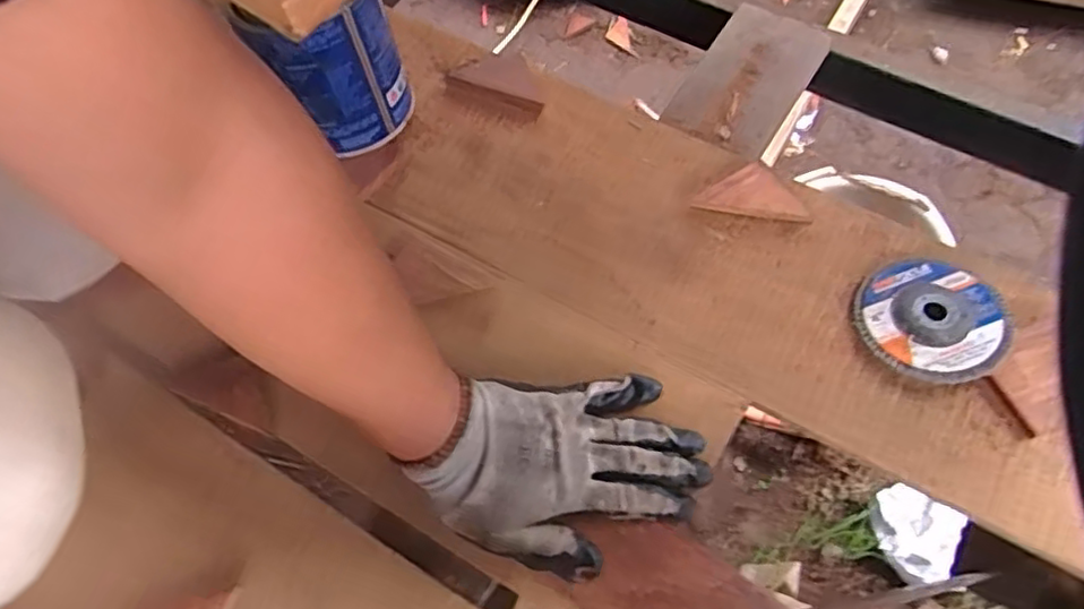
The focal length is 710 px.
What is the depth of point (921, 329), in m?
0.479
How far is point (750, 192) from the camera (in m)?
0.539
